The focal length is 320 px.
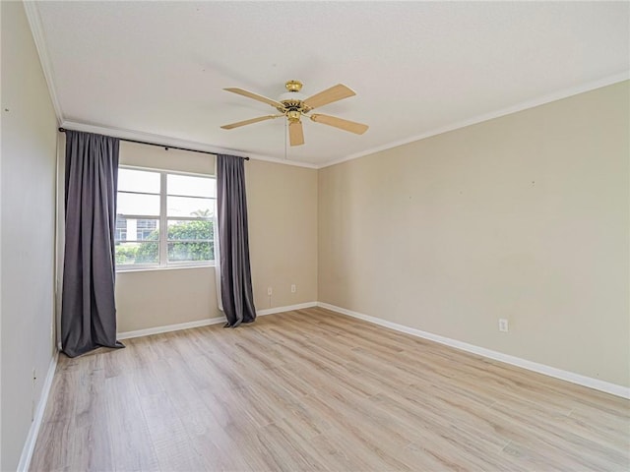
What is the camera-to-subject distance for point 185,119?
11.3ft

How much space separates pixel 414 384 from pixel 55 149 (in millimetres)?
4146

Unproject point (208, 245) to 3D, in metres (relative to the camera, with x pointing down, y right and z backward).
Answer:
(0.14, -1.56, -4.69)

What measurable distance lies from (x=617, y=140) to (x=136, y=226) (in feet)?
16.3

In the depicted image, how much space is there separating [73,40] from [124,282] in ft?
9.04

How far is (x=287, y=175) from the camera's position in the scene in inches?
212

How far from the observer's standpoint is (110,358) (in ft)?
11.0

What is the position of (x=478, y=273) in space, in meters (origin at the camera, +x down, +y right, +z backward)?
(0.41, 1.76, -3.44)

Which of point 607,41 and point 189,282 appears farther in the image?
point 189,282

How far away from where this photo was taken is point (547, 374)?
9.52 ft

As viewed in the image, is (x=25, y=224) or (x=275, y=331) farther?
(x=275, y=331)

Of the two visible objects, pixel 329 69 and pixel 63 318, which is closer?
pixel 329 69

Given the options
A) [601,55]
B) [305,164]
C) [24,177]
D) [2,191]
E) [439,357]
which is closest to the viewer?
[2,191]

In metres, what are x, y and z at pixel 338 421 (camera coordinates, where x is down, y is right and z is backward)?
(1.27, 0.16, -2.21)

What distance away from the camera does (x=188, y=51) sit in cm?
218

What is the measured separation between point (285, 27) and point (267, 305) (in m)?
4.06

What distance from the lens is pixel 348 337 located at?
13.1ft

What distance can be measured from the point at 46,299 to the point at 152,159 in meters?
2.10

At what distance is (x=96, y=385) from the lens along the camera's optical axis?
8.96ft

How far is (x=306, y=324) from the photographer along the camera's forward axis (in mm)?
4570

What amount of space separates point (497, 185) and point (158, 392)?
145 inches

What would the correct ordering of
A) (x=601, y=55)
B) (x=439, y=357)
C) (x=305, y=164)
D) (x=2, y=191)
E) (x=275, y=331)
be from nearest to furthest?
(x=2, y=191)
(x=601, y=55)
(x=439, y=357)
(x=275, y=331)
(x=305, y=164)

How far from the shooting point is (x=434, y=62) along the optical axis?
232cm
